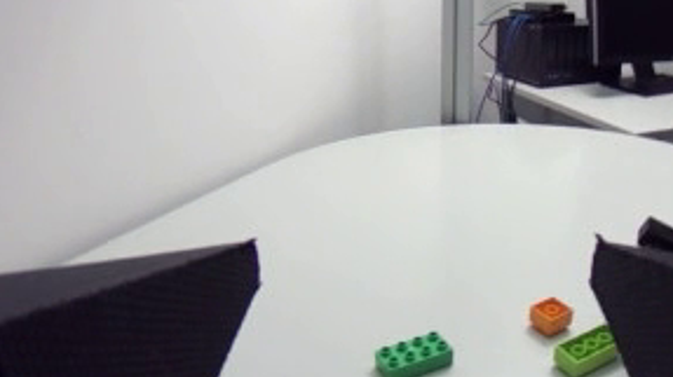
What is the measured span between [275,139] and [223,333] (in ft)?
3.126

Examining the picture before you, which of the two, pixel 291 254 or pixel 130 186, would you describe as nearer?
pixel 291 254

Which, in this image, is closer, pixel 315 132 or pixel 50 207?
pixel 50 207

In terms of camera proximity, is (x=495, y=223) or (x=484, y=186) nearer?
(x=495, y=223)

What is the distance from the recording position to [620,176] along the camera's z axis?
0.823 m

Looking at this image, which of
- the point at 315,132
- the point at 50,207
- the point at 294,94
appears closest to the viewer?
the point at 50,207

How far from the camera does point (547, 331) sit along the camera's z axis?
1.548 ft

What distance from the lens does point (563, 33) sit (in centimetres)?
144.3

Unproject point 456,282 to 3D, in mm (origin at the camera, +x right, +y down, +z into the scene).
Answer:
(133, 109, 591)

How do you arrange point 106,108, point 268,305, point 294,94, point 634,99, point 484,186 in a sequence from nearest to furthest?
point 268,305
point 106,108
point 484,186
point 294,94
point 634,99

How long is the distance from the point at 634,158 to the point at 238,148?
2.445 feet

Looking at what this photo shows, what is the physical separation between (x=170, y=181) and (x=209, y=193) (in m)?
0.078

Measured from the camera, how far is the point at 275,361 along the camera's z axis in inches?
19.01

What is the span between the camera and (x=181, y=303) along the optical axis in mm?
79

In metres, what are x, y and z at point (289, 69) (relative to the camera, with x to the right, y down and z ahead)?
(-0.095, -0.232, 1.030)

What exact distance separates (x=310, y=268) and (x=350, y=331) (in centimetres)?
14.1

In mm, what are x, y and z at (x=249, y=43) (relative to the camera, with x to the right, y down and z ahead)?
(-159, -254, 918)

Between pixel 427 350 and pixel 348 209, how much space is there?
370mm

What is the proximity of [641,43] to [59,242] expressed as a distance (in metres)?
1.487

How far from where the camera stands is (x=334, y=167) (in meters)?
0.980

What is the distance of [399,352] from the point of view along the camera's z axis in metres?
0.457

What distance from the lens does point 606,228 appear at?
26.12 inches

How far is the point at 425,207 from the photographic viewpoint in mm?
788
